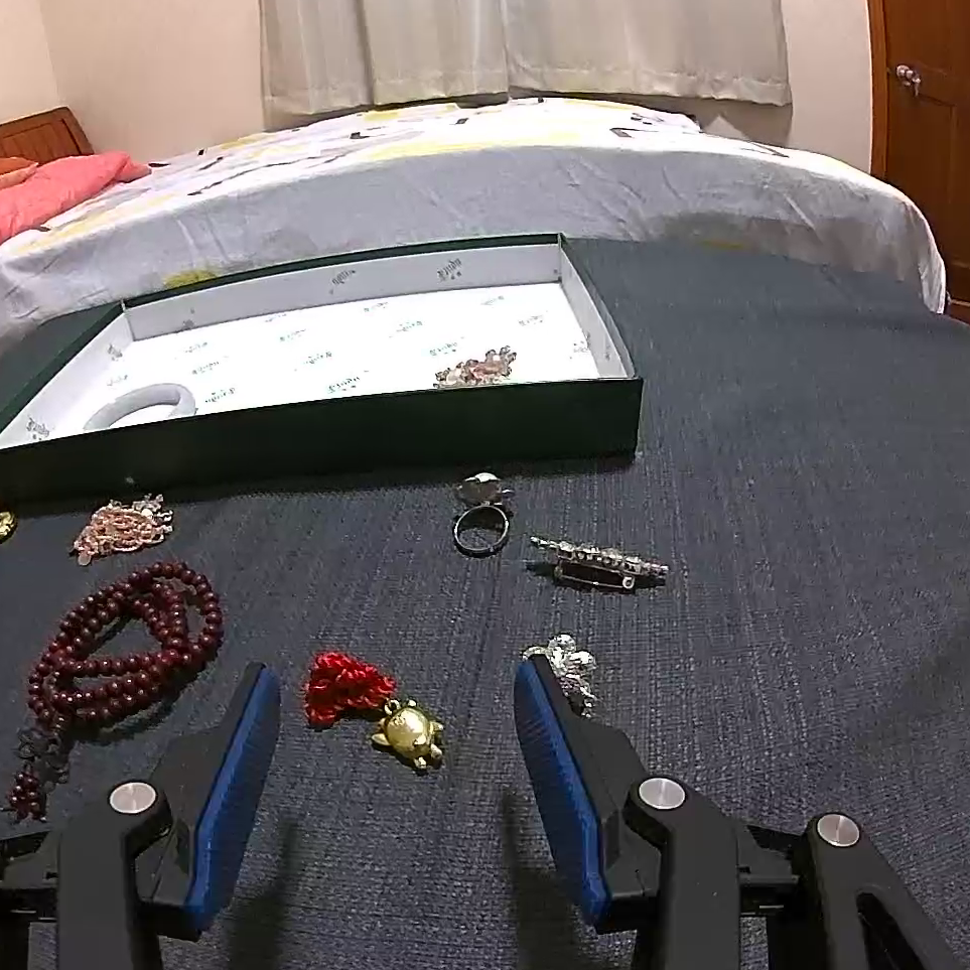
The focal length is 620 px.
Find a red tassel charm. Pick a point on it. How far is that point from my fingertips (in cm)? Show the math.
Where the fingertips would meet: pixel (403, 695), depth ≈ 12.9 cm
Red tassel charm: pixel (340, 683), depth ≈ 16.0 cm
Ahead = object depth − fingertip depth = 16.0 − 12.9 = 3.1 cm
Right of the fingertips ≈ -1.6 cm
Down from the fingertips ≈ 0.5 cm
Distance = √(ahead² + right² + down²) = √(3.1² + (-1.6)² + 0.5²) = 3.5 cm
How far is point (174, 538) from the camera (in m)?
0.24
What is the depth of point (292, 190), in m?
0.58
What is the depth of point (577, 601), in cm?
18.2
